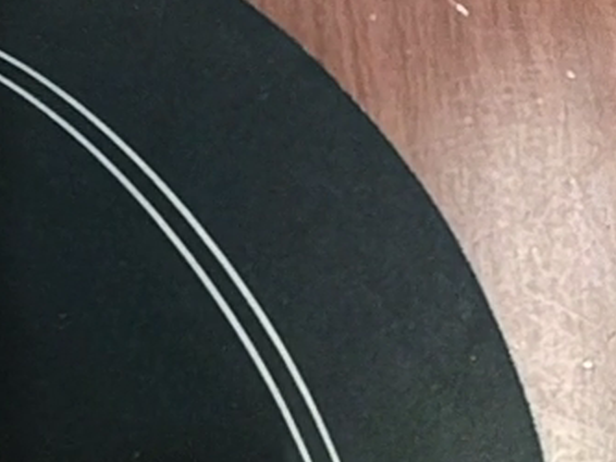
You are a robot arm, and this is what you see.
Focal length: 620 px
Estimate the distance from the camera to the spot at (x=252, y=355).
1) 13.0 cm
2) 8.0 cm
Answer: 1
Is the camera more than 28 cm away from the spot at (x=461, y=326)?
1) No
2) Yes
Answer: 1
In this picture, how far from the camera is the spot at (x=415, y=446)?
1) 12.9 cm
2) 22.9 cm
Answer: 1
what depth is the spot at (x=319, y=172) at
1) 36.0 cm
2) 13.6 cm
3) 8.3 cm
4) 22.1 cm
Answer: 2
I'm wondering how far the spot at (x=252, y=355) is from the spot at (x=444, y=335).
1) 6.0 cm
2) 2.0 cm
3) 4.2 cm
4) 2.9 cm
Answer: 3
